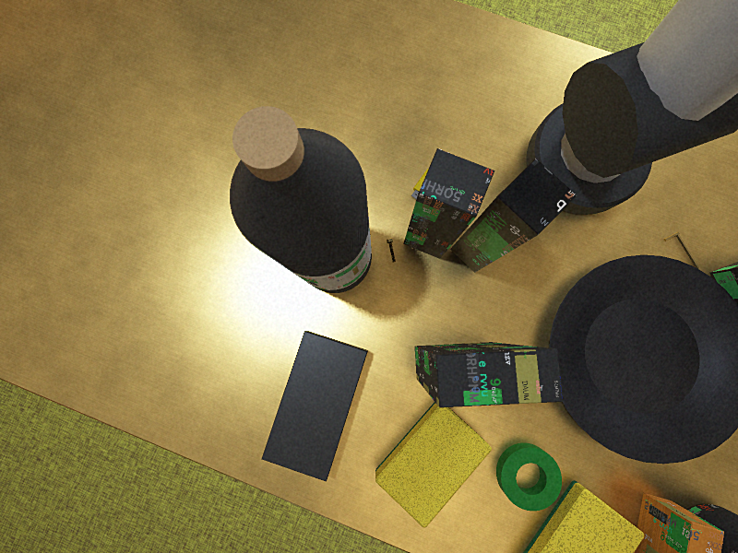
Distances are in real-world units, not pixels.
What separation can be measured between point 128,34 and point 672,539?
83.5cm

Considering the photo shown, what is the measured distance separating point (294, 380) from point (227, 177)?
0.847ft

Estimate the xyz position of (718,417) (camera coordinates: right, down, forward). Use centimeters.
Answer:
(37.4, 15.2, 45.2)

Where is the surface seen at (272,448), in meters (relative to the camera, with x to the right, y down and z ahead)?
(-0.102, 0.182, 0.446)

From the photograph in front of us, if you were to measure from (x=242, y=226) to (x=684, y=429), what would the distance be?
50.2 centimetres

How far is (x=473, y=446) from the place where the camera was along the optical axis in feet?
1.437

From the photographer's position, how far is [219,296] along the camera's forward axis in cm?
49.7

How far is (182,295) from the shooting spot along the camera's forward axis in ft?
1.634

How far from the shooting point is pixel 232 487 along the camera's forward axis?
1.322 meters

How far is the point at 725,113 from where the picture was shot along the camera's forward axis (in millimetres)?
340

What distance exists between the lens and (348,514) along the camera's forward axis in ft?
1.520

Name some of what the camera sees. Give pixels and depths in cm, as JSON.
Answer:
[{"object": "box", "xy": [315, 405], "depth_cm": 45.0}]

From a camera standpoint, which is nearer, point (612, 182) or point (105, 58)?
point (612, 182)

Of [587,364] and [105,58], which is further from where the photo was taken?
[105,58]

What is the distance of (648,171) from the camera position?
470 mm

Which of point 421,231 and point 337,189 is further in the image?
point 421,231

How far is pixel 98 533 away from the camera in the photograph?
1313 mm

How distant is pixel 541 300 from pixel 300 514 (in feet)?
3.809
